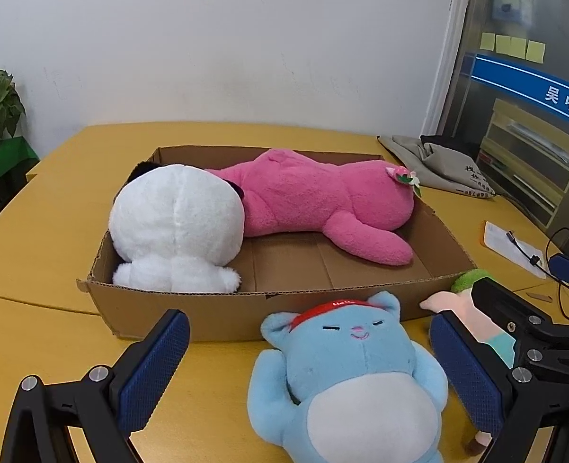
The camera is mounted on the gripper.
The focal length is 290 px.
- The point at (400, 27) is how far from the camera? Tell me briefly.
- About 0.776 metres.
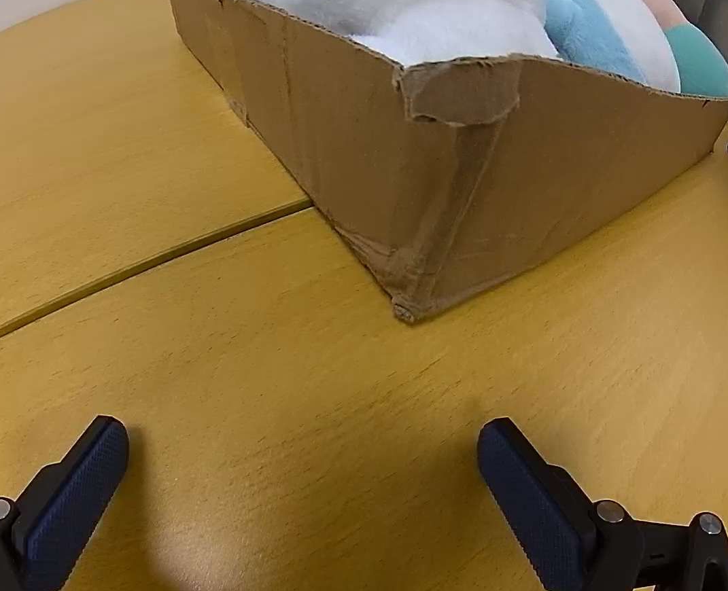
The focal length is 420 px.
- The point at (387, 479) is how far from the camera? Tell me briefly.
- About 0.107 metres.
